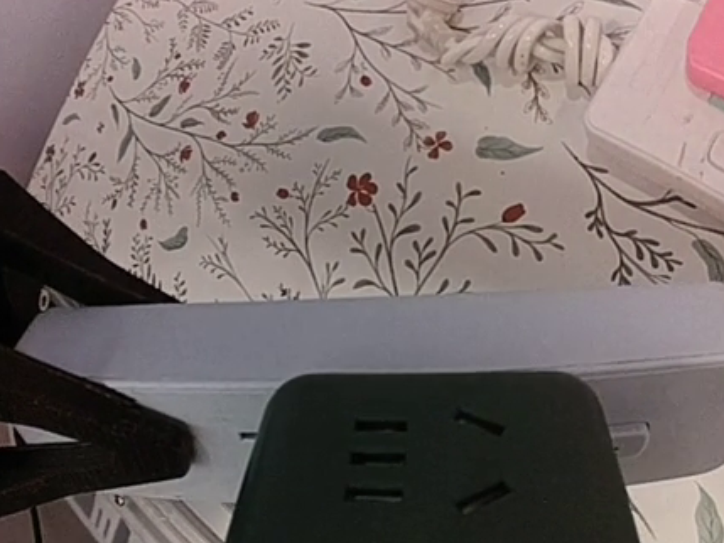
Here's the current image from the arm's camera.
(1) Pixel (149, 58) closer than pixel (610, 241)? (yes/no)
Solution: no
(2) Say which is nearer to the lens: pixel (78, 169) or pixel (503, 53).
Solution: pixel (503, 53)
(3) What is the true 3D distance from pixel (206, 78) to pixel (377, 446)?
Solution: 354mm
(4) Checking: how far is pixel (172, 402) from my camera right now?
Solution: 107mm
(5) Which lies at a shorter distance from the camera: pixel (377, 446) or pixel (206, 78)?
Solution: pixel (377, 446)
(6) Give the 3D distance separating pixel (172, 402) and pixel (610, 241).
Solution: 193mm
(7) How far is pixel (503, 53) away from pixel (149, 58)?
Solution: 300mm
